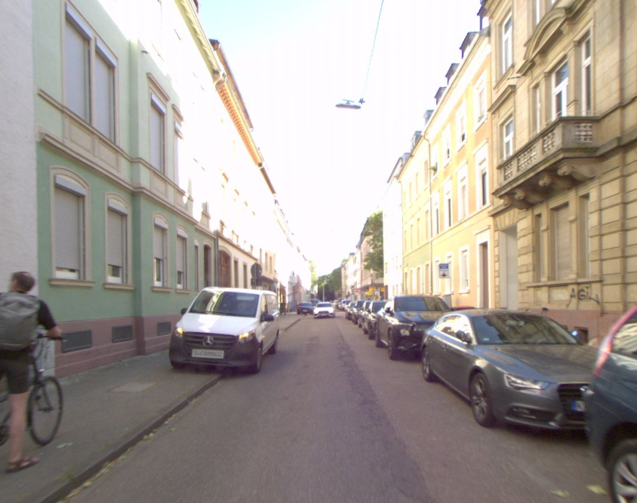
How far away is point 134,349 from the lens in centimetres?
1064

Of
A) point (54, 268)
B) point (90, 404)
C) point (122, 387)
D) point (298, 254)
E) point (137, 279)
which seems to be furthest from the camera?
point (298, 254)

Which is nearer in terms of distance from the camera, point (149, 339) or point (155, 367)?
point (155, 367)

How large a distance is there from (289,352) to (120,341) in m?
5.30

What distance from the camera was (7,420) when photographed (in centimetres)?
352

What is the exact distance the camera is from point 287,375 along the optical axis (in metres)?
9.22

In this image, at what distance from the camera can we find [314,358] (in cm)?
1191

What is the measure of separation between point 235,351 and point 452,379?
4409 millimetres

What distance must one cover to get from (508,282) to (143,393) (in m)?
13.2

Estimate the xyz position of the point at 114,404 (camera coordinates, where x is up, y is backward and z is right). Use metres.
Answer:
(-2.40, -6.38, -3.21)

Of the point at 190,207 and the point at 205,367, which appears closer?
the point at 205,367

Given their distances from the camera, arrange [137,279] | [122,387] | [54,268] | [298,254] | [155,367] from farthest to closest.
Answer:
[298,254] > [137,279] > [155,367] > [54,268] > [122,387]

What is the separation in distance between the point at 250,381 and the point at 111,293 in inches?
158

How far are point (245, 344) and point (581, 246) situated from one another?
8490 millimetres

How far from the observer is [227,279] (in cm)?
2232

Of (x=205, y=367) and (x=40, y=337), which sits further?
(x=205, y=367)

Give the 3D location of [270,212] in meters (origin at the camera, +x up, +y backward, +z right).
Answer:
(3.36, -38.84, -4.33)

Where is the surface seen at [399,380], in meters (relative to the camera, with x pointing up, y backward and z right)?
(-2.64, -8.24, 1.65)

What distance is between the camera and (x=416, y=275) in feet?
98.6

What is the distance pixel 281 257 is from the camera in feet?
157

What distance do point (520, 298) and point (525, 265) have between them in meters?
1.20

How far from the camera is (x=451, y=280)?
2236cm

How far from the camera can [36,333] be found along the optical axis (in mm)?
3821
